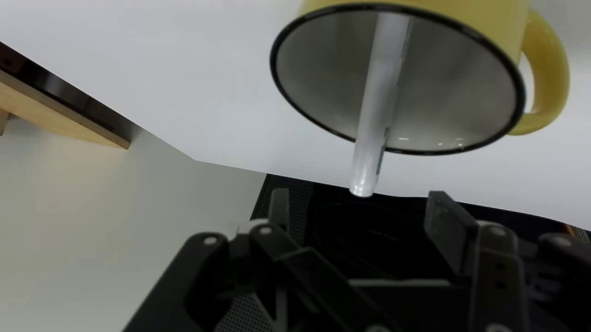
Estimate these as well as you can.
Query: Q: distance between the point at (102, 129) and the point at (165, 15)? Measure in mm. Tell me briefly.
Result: Approximately 1164 mm.
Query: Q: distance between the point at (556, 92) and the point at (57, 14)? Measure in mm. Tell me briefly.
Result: Approximately 411 mm.
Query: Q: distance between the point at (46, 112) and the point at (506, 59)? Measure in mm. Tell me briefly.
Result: Approximately 1427 mm.
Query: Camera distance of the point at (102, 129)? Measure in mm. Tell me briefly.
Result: Maybe 1265 mm.
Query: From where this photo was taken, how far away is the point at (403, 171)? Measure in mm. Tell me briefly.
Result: I'd say 438 mm.
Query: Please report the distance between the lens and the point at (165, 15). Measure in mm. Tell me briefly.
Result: About 279 mm from the camera.
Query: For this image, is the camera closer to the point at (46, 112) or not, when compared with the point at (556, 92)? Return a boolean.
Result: false
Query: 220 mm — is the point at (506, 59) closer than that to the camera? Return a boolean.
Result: true
